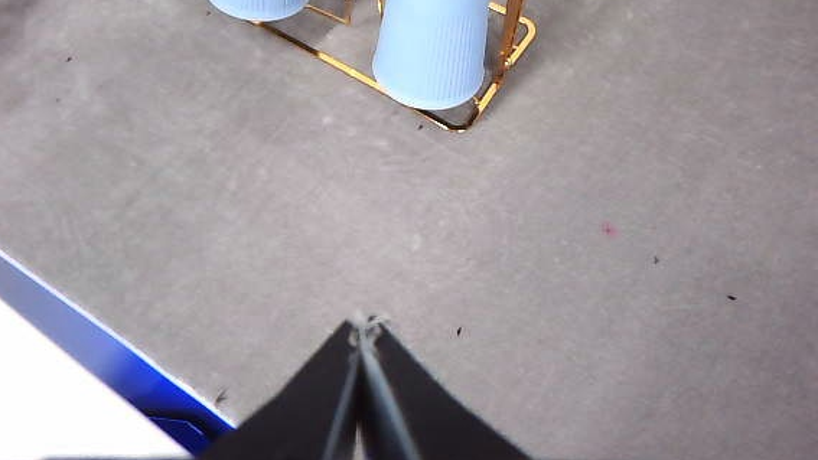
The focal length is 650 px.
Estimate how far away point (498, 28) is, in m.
0.543
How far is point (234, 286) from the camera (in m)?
0.455
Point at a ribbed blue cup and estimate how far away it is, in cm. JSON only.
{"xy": [429, 61], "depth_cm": 42.6}
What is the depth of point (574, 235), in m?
0.464
